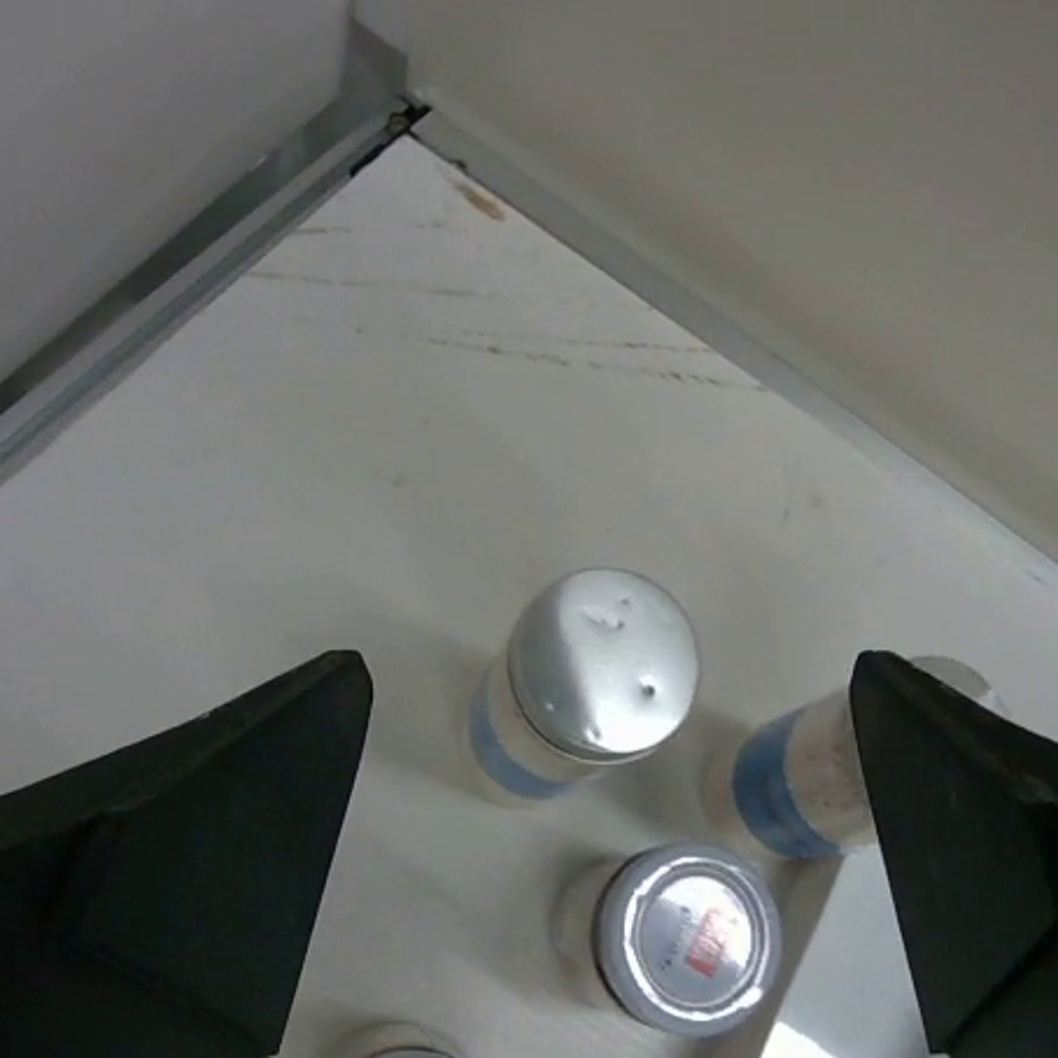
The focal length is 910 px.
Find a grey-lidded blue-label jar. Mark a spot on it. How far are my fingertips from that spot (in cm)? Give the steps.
Where the fingertips would meet: pixel (606, 674), depth ≈ 14.9 cm
Grey-lidded blue-label jar: pixel (593, 681), depth ≈ 26.4 cm
Ahead = object depth - fingertip depth = 26.4 - 14.9 = 11.5 cm
Right of the fingertips ≈ -0.7 cm
Down from the fingertips ≈ 1.5 cm
Total distance = √(ahead² + right² + down²) = √(11.5² + (-0.7)² + 1.5²) = 11.6 cm
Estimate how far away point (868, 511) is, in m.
0.498
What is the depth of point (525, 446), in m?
0.452
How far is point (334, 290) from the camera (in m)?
0.453
